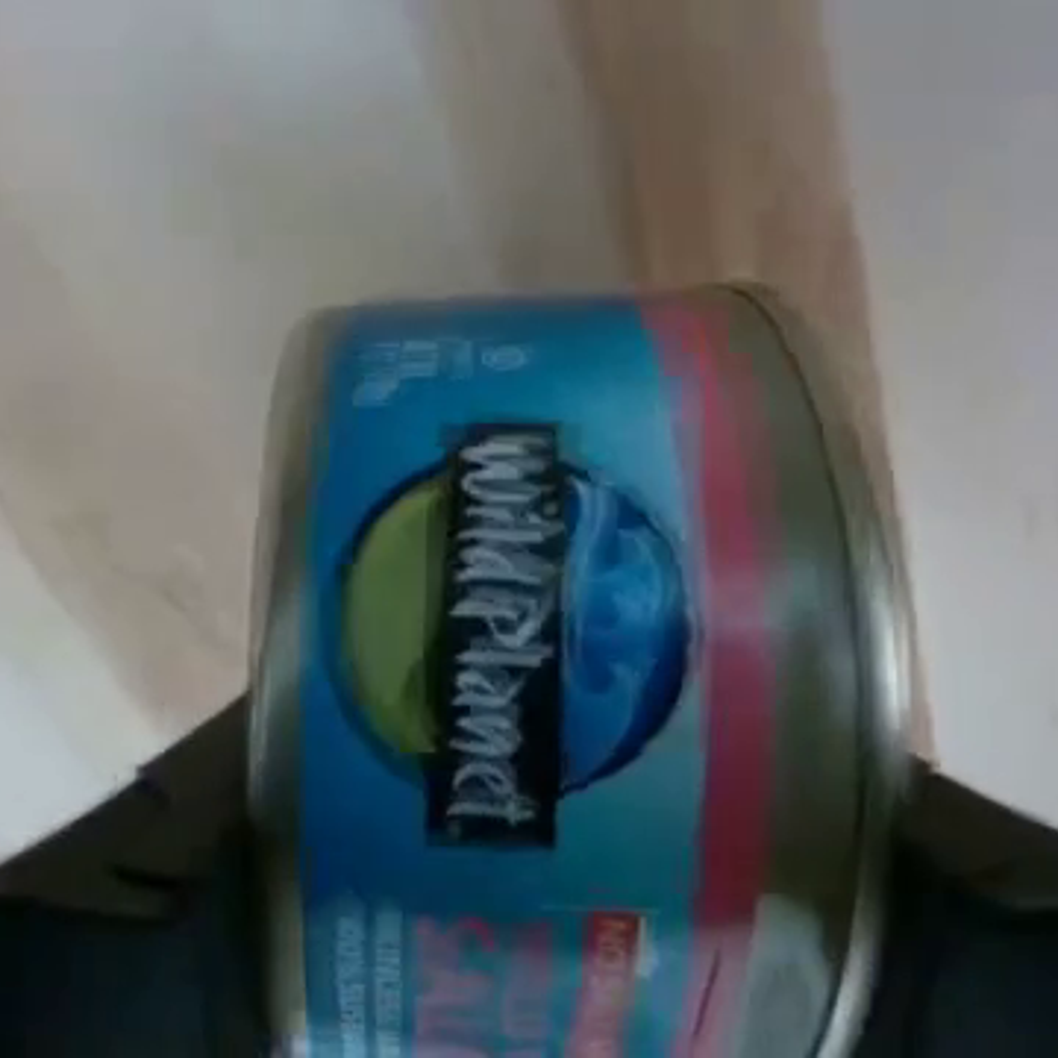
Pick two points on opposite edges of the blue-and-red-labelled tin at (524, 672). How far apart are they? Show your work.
Actual size: about 4.7 cm
Edges: (253, 675), (902, 670)
Size in the image = sqrt((902 - 253)^2 + (675 - 670)^2) = 649 px
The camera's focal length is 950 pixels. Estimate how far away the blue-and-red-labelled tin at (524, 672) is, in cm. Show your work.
Distance from the camera = focal length * actual size / size in the image = 950 * 4.7 / 649 = 6.9 cm
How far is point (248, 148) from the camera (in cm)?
11.1
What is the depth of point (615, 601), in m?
0.066
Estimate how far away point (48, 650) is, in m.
0.158
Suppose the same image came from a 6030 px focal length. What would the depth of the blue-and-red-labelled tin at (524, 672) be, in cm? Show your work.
Distance from the camera = focal length * actual size / size in the image = 6030 * 4.7 / 649 = 43.7 cm
